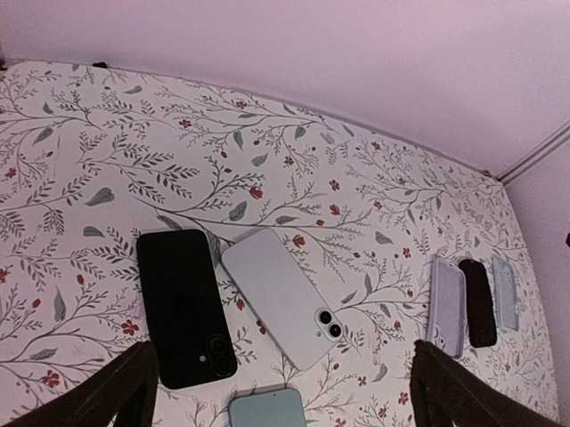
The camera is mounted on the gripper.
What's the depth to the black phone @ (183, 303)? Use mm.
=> ~254 mm
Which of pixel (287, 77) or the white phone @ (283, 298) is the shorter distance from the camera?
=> the white phone @ (283, 298)
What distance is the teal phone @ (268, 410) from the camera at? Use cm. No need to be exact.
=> ~24 cm
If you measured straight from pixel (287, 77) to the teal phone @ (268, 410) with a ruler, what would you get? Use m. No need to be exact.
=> ~0.44 m
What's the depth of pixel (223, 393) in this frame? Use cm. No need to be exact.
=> ~23 cm
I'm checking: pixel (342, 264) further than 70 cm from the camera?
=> no
